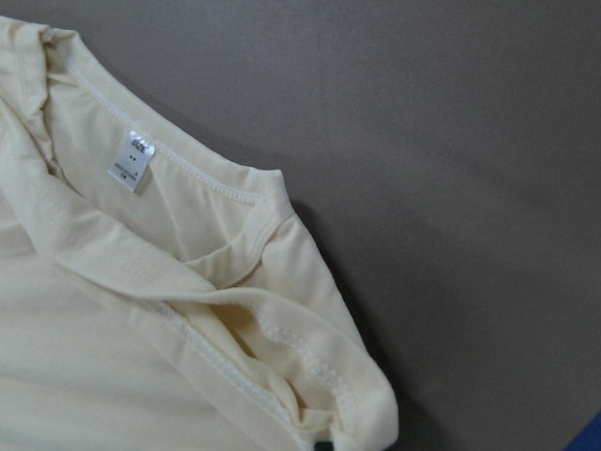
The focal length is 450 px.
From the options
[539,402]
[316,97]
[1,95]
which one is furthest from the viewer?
[1,95]

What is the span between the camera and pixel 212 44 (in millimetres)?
226

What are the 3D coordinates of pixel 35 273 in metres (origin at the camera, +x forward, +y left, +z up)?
(0.246, 0.145, -0.026)

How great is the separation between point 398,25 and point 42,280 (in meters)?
0.224

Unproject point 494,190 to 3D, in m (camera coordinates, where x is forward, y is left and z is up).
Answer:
(0.188, -0.082, 0.015)

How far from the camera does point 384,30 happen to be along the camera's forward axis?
20.3cm

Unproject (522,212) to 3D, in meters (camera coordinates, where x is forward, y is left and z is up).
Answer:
(0.184, -0.092, 0.005)

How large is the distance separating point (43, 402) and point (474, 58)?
273mm

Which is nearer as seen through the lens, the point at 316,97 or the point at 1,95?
the point at 316,97

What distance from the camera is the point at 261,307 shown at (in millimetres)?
192

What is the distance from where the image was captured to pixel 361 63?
0.205 meters

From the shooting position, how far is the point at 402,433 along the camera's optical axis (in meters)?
0.196

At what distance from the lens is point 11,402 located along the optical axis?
0.797ft

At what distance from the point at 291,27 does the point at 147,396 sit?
192 millimetres

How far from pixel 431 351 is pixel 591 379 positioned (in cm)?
6.2

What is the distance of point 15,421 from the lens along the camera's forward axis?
24.0 centimetres

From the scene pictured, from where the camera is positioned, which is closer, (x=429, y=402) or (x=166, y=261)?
(x=429, y=402)

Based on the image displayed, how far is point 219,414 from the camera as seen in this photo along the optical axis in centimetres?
20.8

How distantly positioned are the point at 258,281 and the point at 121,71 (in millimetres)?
137

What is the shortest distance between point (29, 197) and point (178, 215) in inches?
3.24

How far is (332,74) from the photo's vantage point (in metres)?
0.209

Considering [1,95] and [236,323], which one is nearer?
[236,323]

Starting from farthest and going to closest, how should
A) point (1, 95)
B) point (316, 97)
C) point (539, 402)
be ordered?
point (1, 95), point (316, 97), point (539, 402)
